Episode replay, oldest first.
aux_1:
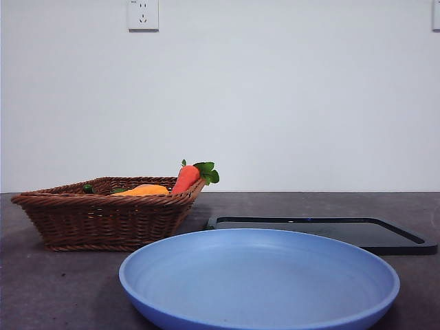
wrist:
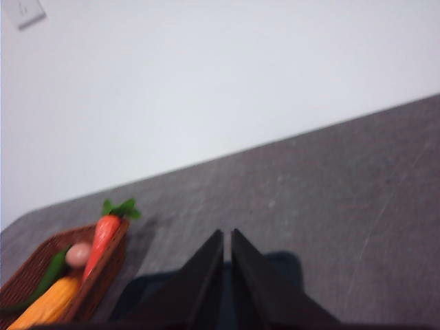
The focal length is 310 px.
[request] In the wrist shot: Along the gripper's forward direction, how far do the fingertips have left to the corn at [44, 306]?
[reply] 224 mm.
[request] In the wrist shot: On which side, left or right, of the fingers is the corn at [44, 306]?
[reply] Left.
